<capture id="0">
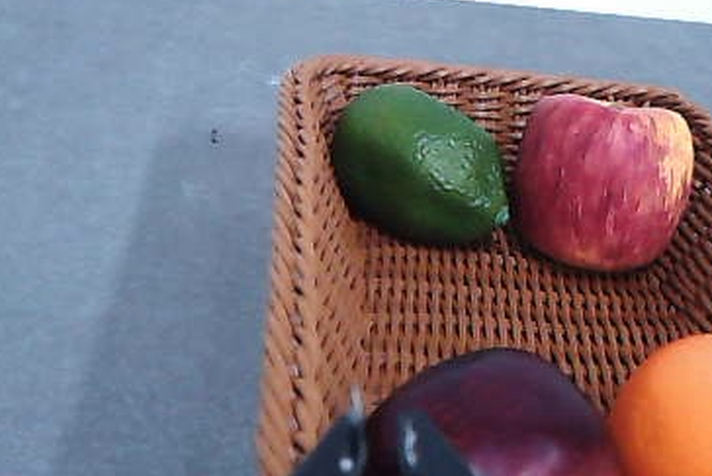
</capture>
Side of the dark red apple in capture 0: right.
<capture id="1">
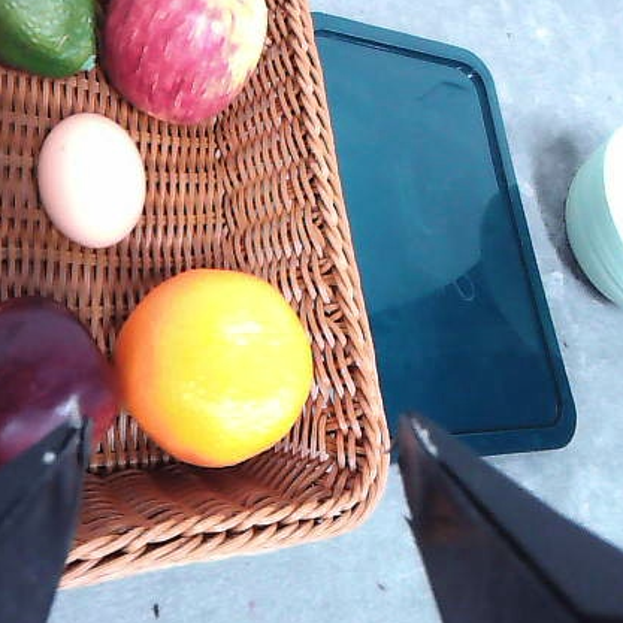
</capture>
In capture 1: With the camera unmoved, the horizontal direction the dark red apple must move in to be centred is right.
